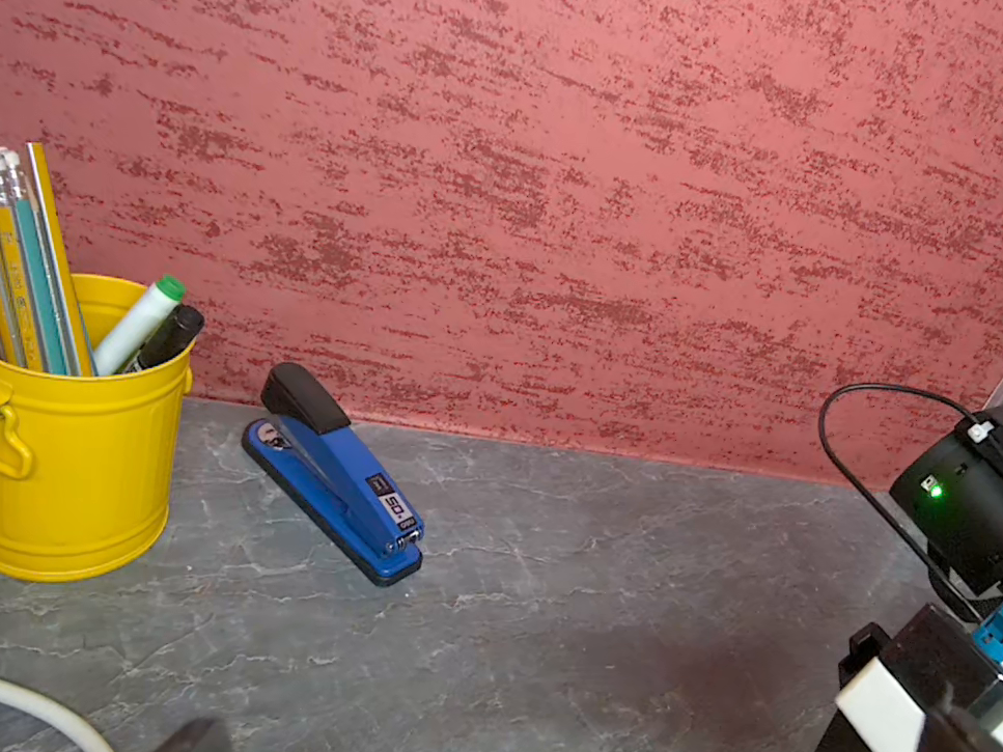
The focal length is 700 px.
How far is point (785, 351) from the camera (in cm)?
67.9
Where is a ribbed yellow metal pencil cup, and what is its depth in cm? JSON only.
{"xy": [65, 445], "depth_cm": 31.7}
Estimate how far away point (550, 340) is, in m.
0.594
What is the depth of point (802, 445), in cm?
75.3
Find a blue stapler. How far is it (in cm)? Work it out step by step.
Pixel: (307, 449)
Endpoints: (261, 395), (420, 560)
Size in pixels = sqrt((420 - 261)**2 + (560 - 395)**2) = 229 px
True size ~ 14.6 cm
Depth = focal length * true size / size in pixels = 700 * 14.6 / 229 = 44.6 cm
